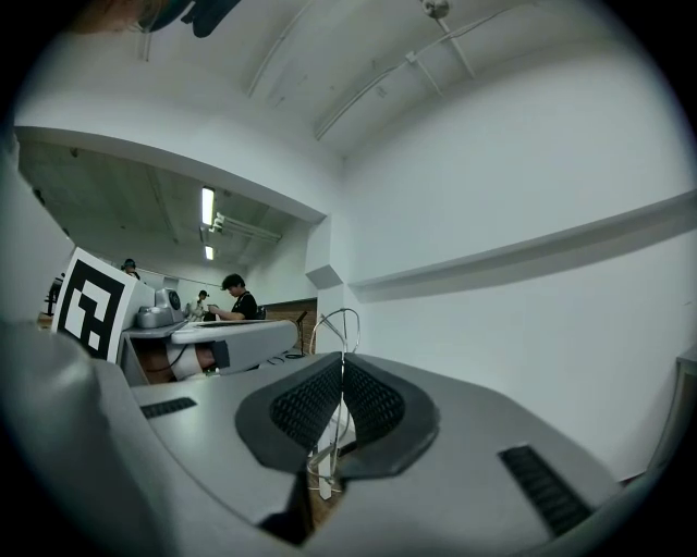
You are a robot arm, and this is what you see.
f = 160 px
**Give me the depth of the spot at pixel (346, 160). Use meters. Reply in plain English.**
Seen from the camera, the spot at pixel (346, 160) lies at a depth of 1.87 meters.

**From where the camera sits, does the spot at pixel (475, 244) lie nearer than the spot at pixel (453, 169)? (Y/N)**
Y.

**Quick one: depth of the spot at pixel (306, 286), in meters? Reply in plain English.**
In this image, the depth of the spot at pixel (306, 286) is roughly 2.01 meters.

**Which is nearer to us in this shot, the spot at pixel (359, 287) or the spot at pixel (268, 268)? Reply in plain English.**
In the comparison between the spot at pixel (359, 287) and the spot at pixel (268, 268), the closer to the camera is the spot at pixel (359, 287).

**what depth is the spot at pixel (422, 166) at
Use meters. Reply in plain English.**
The camera's distance to the spot at pixel (422, 166) comes out to 1.02 meters.

**Measure the straight-line distance from the spot at pixel (346, 160) to the spot at pixel (475, 244). Use meters. Reply in plain English.**
distance from the spot at pixel (346, 160) to the spot at pixel (475, 244) is roughly 1.89 meters

**How far is the spot at pixel (268, 268) from the spot at pixel (359, 287), in meters? Reply in plain English.**
The real-world distance between the spot at pixel (268, 268) and the spot at pixel (359, 287) is approximately 2.88 meters.

